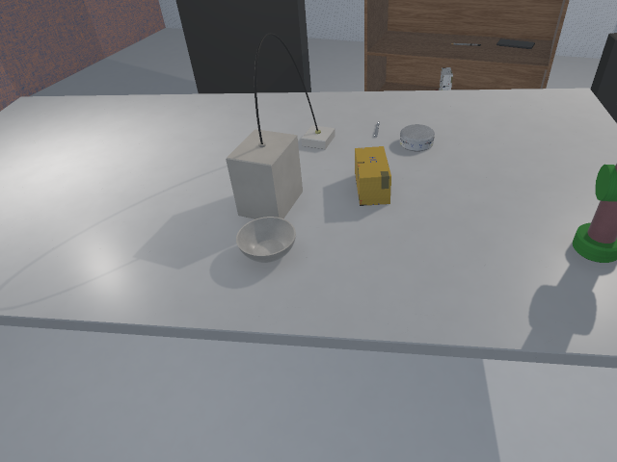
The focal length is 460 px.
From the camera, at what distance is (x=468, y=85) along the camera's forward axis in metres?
2.315

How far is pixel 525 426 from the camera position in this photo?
50.97 inches

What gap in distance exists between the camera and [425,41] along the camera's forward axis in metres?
2.151

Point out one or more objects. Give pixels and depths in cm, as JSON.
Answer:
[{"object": "can", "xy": [416, 138], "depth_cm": 114.1}, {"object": "bowl", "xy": [266, 239], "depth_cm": 93.6}, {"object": "box", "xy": [372, 176], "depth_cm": 96.0}]

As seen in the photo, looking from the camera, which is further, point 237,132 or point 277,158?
point 237,132

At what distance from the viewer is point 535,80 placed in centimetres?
217.1

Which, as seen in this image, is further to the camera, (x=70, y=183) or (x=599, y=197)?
(x=70, y=183)

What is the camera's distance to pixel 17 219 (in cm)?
106.3

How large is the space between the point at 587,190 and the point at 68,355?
5.374 feet

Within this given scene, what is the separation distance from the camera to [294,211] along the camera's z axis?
1.010 m

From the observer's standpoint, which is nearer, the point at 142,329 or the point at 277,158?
the point at 142,329

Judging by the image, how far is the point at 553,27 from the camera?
2.010m

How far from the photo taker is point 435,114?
4.279 feet

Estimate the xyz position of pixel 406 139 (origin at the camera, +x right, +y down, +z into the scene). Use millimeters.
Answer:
(243, -229, 1149)

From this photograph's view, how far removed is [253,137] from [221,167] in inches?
8.93

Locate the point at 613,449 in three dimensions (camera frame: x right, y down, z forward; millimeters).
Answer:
(812, 584, 1230)

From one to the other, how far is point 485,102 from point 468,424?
0.925 meters

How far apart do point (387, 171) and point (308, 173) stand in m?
0.222
